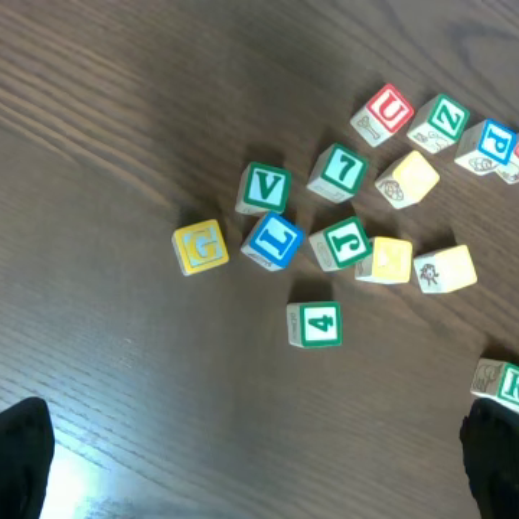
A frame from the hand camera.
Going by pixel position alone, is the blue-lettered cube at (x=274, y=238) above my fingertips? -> Yes.
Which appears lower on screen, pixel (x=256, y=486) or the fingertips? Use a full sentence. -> Pixel (x=256, y=486) is lower in the photo.
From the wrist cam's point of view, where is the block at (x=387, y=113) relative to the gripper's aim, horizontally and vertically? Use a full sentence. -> Getting the TCP in line with the block at (x=387, y=113) takes 100 mm right and 17 mm up.
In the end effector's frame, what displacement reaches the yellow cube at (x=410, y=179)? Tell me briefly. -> It's 117 mm right, 28 mm down and 271 mm forward.
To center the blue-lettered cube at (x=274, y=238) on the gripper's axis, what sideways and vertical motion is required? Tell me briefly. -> The gripper should go 14 mm right and 57 mm down.
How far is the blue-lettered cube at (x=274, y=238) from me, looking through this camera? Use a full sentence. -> In camera coordinates, the blue-lettered cube at (x=274, y=238) has a depth of 323 mm.
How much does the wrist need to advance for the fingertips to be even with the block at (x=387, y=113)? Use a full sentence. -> Only counting the approach direction, the block at (x=387, y=113) is forward of the fingertip plane by 294 mm.
